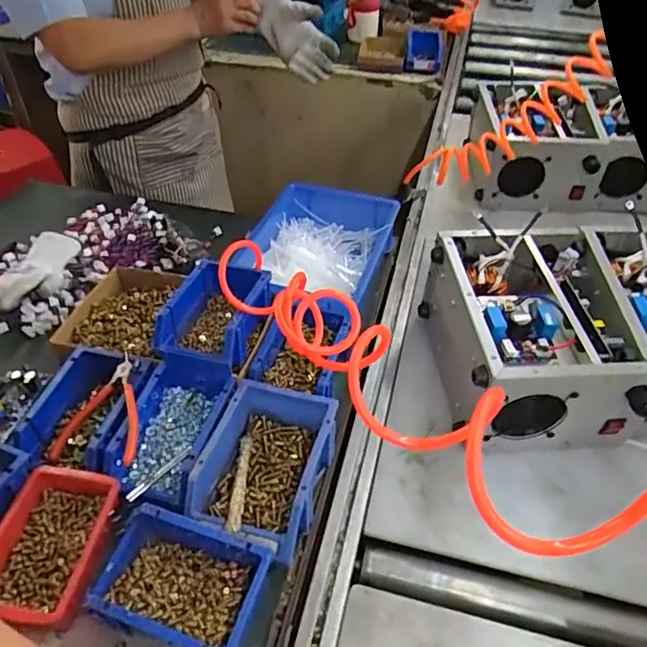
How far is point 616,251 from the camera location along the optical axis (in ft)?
2.742

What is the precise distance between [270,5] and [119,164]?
44.9cm

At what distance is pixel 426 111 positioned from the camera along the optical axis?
5.230 ft

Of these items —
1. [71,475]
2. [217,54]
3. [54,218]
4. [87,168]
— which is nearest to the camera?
[71,475]

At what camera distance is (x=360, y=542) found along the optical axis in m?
0.635

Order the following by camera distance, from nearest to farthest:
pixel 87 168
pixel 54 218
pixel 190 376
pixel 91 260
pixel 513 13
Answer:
pixel 190 376 < pixel 91 260 < pixel 54 218 < pixel 87 168 < pixel 513 13

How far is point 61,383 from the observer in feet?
2.261

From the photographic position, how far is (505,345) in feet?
2.180

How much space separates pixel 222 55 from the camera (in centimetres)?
159.4

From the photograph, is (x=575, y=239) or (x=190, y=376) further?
(x=575, y=239)

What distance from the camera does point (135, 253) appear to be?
37.13 inches

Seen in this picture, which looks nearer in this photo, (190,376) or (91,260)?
(190,376)

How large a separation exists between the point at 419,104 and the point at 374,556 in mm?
1338

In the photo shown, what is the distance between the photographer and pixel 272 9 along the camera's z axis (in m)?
0.929

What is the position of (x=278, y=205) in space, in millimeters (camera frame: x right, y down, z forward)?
(-79, -206, 971)

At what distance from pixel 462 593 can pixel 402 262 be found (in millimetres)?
554

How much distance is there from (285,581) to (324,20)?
161.0 cm

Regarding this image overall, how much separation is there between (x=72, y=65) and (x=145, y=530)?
89.8 centimetres

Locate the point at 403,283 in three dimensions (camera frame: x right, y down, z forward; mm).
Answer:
(138, -69, 953)

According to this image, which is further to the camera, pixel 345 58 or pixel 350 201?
pixel 345 58

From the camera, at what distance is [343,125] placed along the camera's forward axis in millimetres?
1688

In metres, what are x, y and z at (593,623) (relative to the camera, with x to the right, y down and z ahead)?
(0.285, 0.316, 0.584)

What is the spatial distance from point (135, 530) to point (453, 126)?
121.4 centimetres
